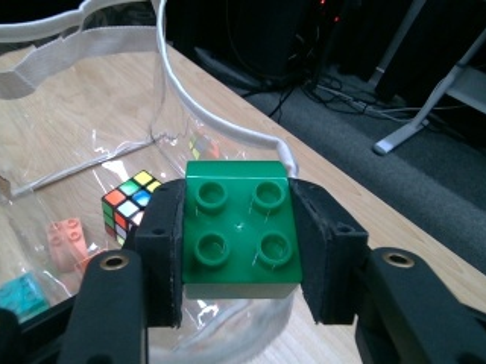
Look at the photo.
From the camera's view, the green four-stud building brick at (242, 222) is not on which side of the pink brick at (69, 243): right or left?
left
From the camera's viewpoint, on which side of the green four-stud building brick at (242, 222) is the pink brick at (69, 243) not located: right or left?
right
